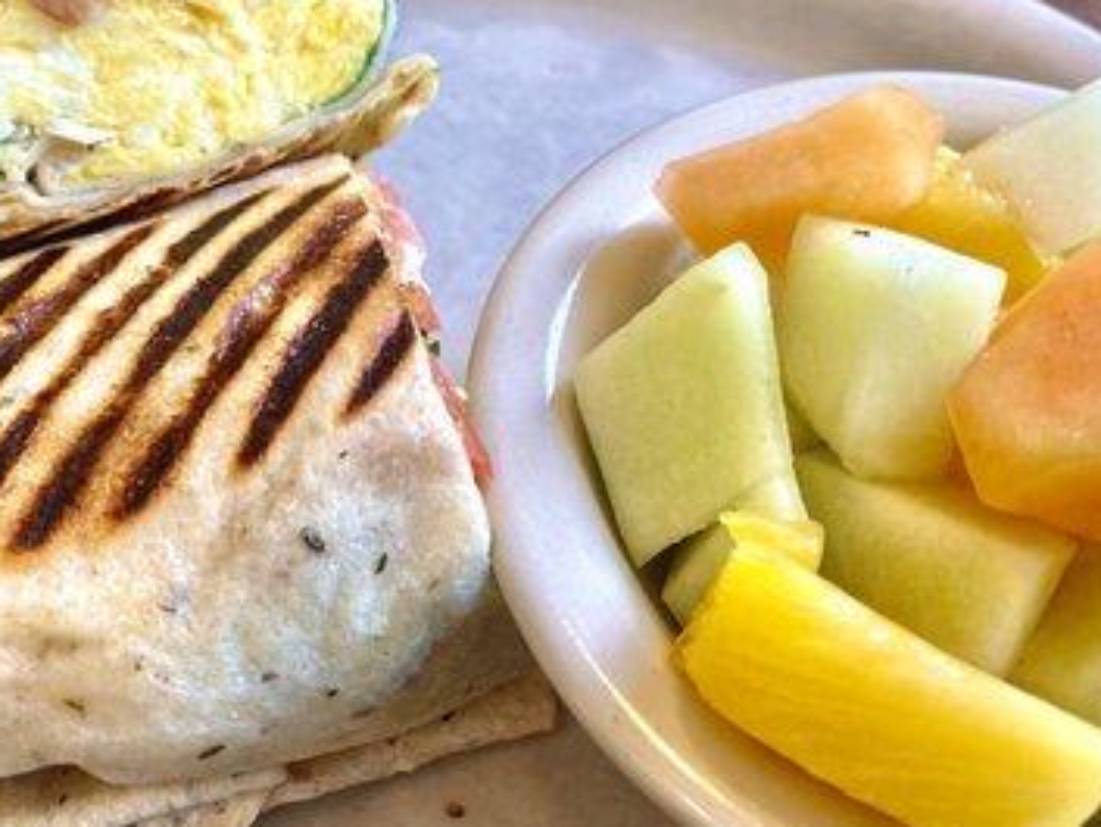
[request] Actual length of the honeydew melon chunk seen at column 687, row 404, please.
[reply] 4.0 centimeters.
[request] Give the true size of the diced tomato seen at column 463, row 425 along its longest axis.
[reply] 1.7 centimeters.
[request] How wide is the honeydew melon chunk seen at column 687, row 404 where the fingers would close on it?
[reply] 2.6 centimeters.
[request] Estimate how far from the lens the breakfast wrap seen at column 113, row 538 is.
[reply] 30.9 centimeters.
